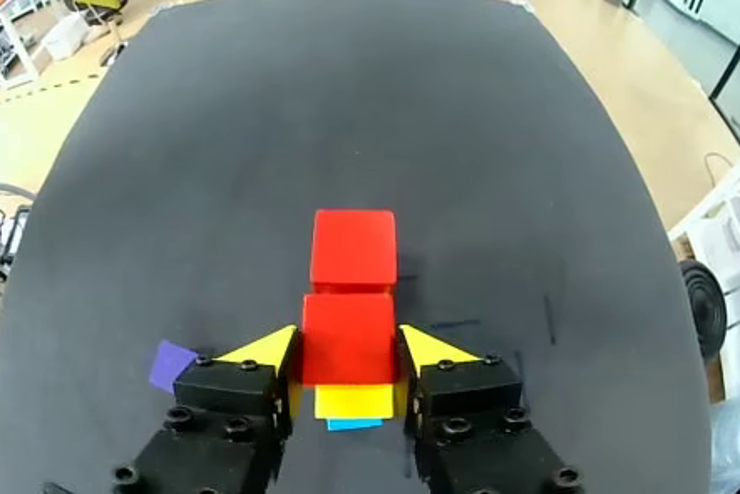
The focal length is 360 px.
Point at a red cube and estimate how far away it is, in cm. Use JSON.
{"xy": [355, 243], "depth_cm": 12.7}
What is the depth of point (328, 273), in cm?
11.9
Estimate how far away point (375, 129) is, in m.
0.328
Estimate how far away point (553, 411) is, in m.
0.187
